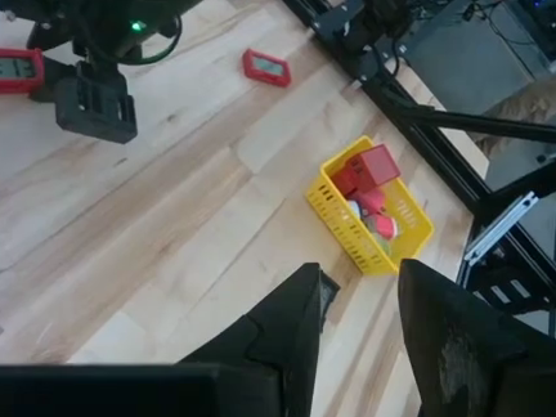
Q: The surface at column 489, row 403 or the surface at column 148, row 222, farther from camera?
A: the surface at column 148, row 222
Q: What is the Euclidean distance between the surface at column 489, row 403 and the surface at column 107, row 241? Measure in cm. No need to be exact.
A: 35 cm
Q: Depth-wise, the surface at column 551, row 259 or the surface at column 301, row 353: which comes first?
A: the surface at column 301, row 353
Q: Tell me the distance from the viewpoint to the surface at column 107, row 241. Measure in cm. No need to be exact.
A: 37 cm
Q: Of the surface at column 500, row 83 and the surface at column 192, row 292, which one is farther from the camera?
A: the surface at column 500, row 83
